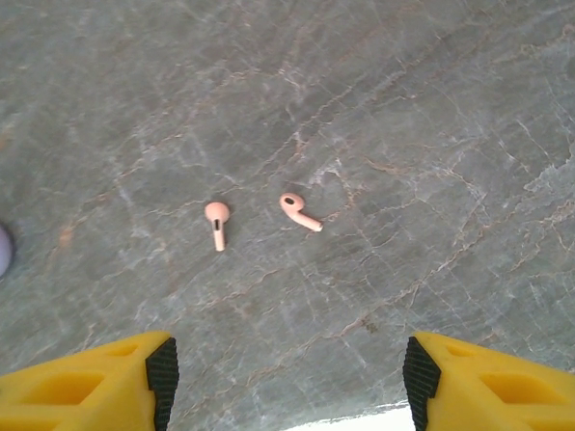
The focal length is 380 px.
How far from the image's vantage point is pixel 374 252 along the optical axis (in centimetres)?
23.6

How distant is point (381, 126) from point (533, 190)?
0.309 ft

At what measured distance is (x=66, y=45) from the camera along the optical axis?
0.29 metres

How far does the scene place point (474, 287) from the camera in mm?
223

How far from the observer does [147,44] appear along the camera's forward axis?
0.27m

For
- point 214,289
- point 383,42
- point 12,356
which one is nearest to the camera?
point 383,42

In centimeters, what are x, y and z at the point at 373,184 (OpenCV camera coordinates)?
(5.4, -1.9, 23.6)

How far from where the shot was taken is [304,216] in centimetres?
24.2

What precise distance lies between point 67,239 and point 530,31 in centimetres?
34.4

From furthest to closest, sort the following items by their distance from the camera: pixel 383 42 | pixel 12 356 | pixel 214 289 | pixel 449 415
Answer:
pixel 12 356
pixel 214 289
pixel 383 42
pixel 449 415

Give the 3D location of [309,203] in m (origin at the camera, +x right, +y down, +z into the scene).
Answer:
(0.014, -0.008, 0.245)

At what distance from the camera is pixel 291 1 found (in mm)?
246

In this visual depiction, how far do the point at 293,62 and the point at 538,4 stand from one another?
5.76 inches

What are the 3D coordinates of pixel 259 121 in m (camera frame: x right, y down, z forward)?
(-0.019, -0.063, 0.253)

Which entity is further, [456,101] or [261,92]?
[261,92]

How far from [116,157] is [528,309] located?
0.29m

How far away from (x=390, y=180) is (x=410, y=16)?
10.2cm

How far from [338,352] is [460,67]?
0.629ft

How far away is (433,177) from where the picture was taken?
22.7 centimetres

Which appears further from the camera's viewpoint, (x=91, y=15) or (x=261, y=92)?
(x=91, y=15)

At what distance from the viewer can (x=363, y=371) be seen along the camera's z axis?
0.784ft

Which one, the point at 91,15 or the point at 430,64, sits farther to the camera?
the point at 91,15

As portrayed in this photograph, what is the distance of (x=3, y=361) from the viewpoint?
0.31 m
